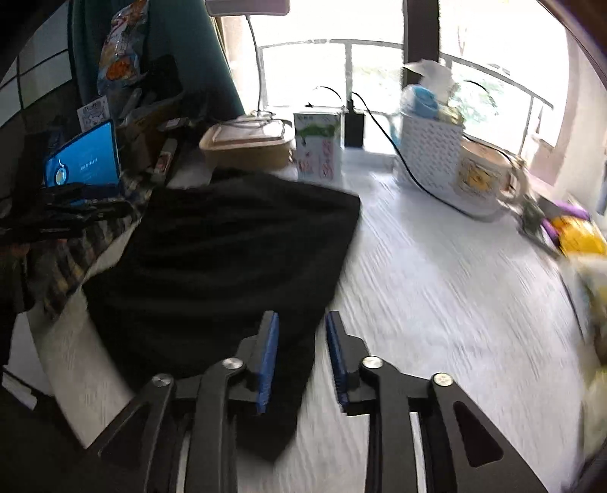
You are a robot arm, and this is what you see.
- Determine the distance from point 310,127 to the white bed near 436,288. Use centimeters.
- 27.3 cm
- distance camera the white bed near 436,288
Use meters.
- 0.202 m
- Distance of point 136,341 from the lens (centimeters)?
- 17.0 cm
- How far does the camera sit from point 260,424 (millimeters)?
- 131 mm
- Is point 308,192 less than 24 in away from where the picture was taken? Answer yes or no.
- yes
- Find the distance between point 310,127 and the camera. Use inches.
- 12.0 in
